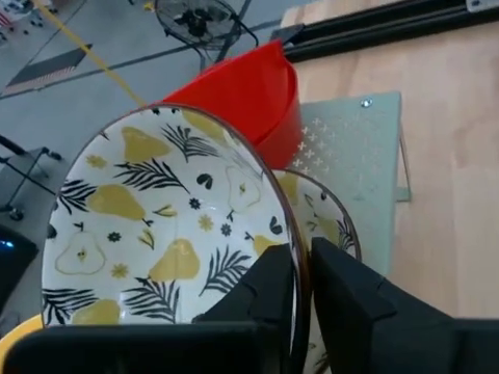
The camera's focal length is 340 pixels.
The gripper tips — how far from the mini bowl at 155,229? [cm] Leave out the unit.
=> 8.1
